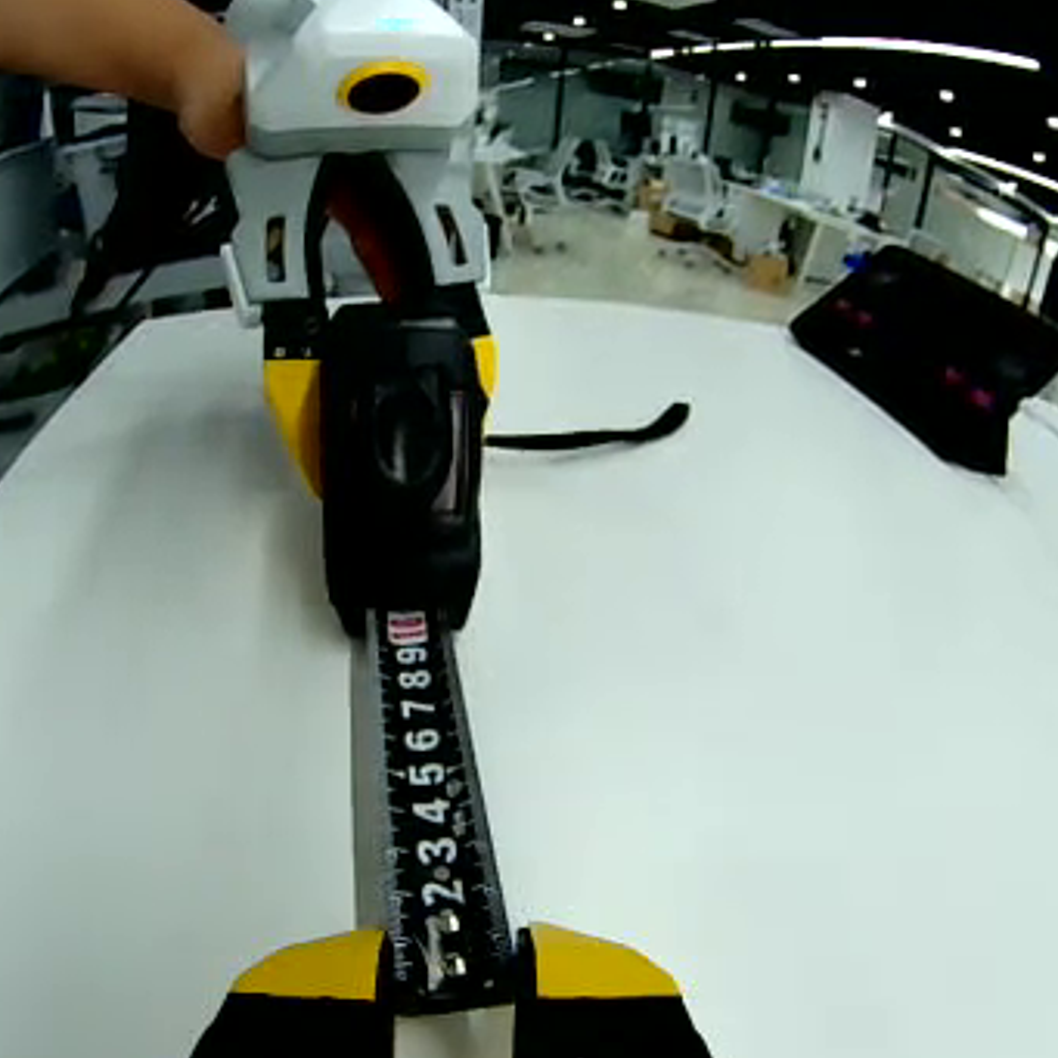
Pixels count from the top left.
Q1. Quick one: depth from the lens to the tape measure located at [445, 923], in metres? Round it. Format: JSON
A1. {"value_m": 0.12}

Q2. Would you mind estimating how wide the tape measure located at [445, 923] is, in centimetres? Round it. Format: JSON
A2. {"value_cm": 2}

